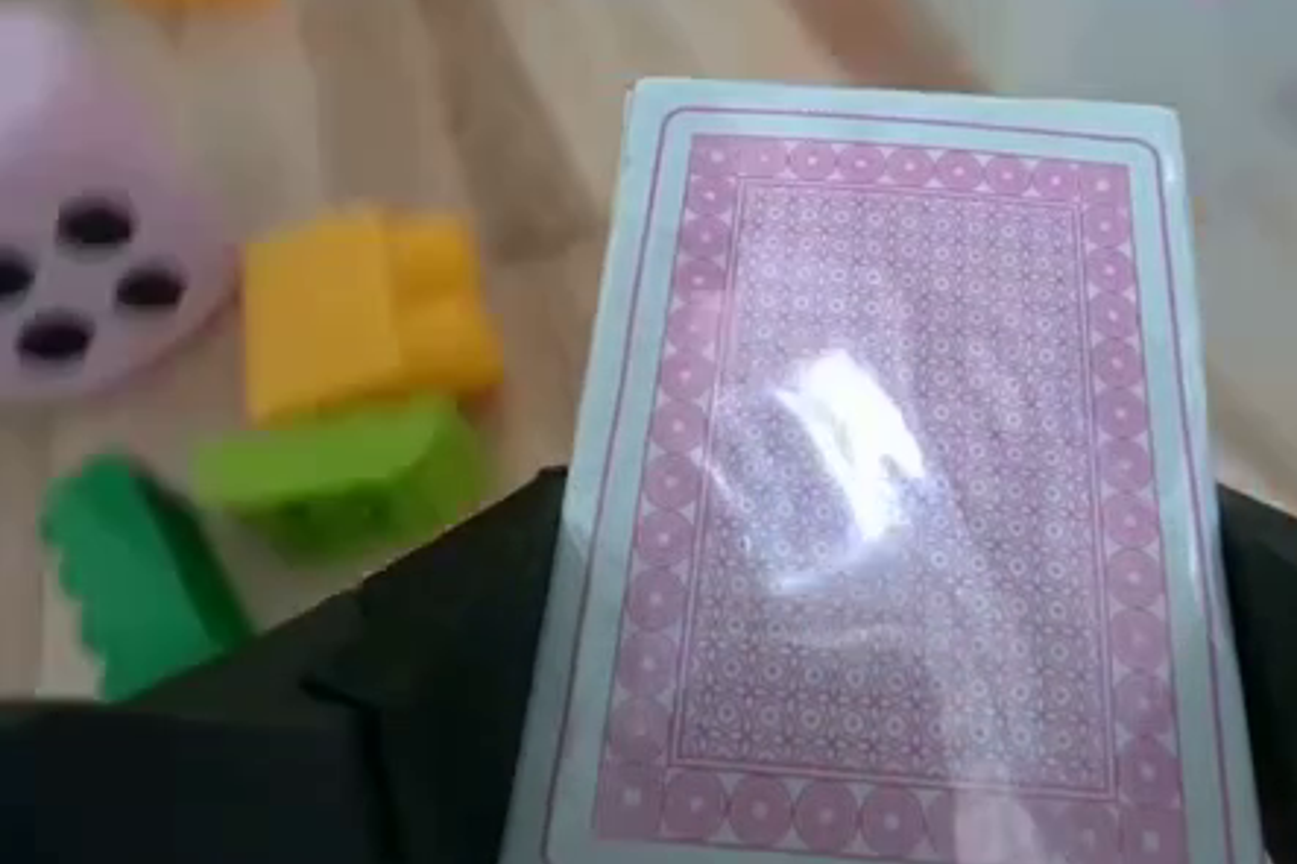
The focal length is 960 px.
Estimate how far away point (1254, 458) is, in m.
0.234
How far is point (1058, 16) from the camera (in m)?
0.254
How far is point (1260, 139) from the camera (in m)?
0.286
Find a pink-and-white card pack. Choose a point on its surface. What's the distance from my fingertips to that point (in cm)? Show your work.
Where the fingertips would meet: at (878, 515), depth ~ 10.9 cm
Pink-and-white card pack: at (879, 473), depth ~ 9.5 cm
Ahead = object depth - fingertip depth = 9.5 - 10.9 = -1.4 cm
Right of the fingertips ~ -0.1 cm
Down from the fingertips ~ -0.6 cm
Distance = sqrt(ahead**2 + right**2 + down**2) = sqrt((-1.4)**2 + (-0.1)**2 + (-0.6)**2) = 1.5 cm
